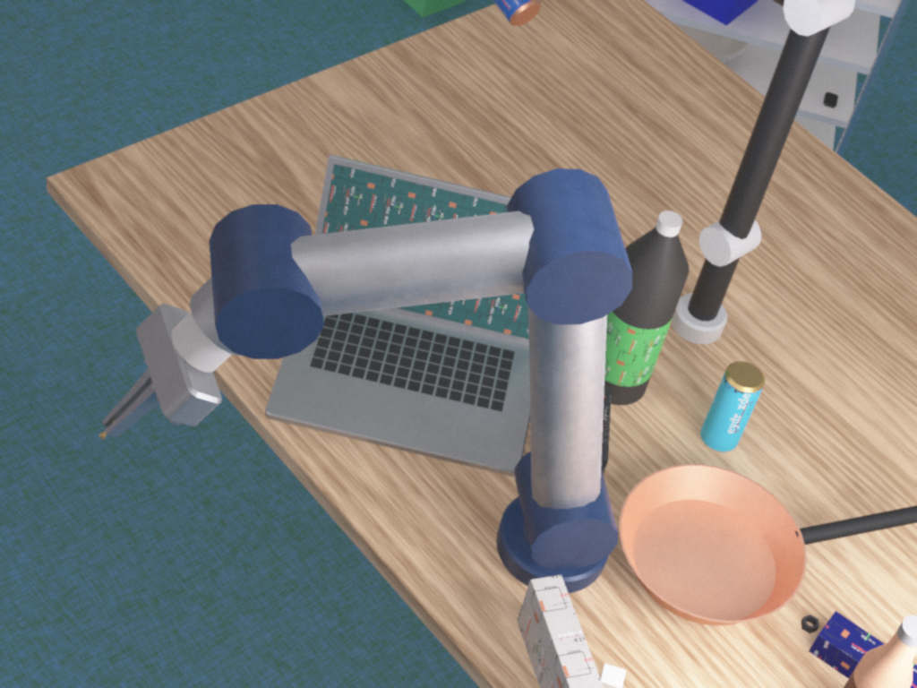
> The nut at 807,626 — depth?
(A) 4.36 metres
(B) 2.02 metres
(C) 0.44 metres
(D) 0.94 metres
(B) 2.02 metres
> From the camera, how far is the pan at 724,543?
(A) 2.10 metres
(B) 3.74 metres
(A) 2.10 metres
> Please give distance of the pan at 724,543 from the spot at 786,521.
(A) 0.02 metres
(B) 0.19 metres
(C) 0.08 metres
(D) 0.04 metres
(C) 0.08 metres
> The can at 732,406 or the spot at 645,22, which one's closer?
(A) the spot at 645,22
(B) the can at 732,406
(B) the can at 732,406
